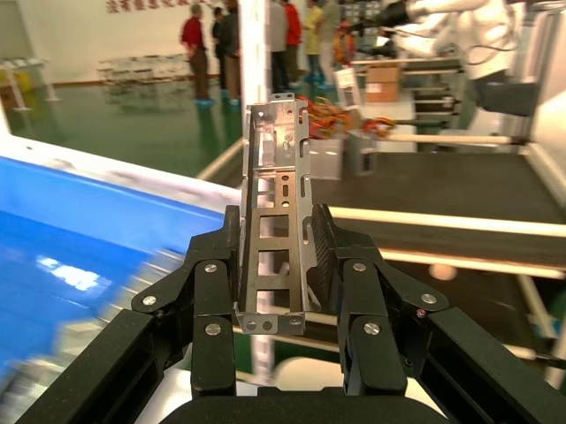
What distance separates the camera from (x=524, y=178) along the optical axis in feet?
4.179

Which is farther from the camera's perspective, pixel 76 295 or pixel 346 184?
pixel 346 184

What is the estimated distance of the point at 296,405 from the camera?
6.9 cm

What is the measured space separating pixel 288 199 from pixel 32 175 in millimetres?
415

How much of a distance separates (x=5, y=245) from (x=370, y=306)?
0.445 m

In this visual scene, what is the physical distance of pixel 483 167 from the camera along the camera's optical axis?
4.473 ft

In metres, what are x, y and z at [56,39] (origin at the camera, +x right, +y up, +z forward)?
(-3.221, 2.461, 5.226)

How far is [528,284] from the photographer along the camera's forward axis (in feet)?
4.364

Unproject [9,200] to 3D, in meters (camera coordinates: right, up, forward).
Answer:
(-0.346, 0.015, 0.460)

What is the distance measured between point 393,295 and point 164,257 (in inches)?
12.18

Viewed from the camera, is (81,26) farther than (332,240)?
Yes

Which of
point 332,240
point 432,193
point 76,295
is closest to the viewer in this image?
point 332,240

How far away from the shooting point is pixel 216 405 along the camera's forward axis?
68mm

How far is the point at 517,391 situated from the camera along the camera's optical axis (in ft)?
0.266

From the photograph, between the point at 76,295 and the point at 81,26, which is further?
the point at 81,26

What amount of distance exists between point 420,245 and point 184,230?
29.22 inches

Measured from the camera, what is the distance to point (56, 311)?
1.092 feet

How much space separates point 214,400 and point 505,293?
1.547 meters

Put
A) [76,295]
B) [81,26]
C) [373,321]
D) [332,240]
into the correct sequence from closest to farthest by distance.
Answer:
[373,321] → [332,240] → [76,295] → [81,26]

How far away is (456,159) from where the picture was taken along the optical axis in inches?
56.72

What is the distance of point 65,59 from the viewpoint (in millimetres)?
5343

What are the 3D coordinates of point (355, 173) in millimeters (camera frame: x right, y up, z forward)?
(250, 133, 1360)
